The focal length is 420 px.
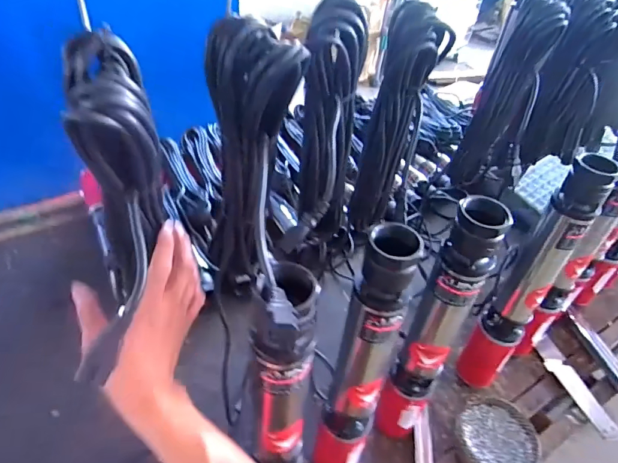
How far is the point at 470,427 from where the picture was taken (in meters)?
0.825

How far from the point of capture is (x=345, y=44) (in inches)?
15.85

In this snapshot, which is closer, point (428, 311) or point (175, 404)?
point (175, 404)

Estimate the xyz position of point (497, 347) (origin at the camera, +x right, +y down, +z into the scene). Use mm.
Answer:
(357, 219, 803)

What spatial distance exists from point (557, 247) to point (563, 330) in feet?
1.900

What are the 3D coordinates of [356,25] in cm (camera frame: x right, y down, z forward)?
(4.5, -19.3, 38.8)

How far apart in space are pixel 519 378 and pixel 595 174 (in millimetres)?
570

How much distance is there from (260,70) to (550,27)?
18.27 inches

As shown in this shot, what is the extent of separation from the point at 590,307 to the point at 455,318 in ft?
2.594

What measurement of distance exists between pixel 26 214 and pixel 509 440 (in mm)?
1273

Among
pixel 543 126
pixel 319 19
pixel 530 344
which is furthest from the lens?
pixel 530 344

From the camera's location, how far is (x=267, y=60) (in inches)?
13.65

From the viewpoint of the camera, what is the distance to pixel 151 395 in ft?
1.279

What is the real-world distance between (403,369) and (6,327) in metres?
0.811

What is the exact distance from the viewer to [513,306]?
75.7 centimetres

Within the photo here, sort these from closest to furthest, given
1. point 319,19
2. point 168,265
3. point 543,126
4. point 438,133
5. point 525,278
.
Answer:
point 319,19, point 168,265, point 525,278, point 543,126, point 438,133

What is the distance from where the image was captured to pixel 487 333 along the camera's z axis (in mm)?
816

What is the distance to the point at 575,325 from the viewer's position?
1046 mm

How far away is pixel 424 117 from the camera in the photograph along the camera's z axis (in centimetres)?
154.1

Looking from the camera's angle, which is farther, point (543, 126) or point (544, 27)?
point (543, 126)

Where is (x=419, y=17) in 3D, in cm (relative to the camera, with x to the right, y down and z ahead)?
(11.8, -23.0, 44.3)

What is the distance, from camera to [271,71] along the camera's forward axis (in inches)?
13.83
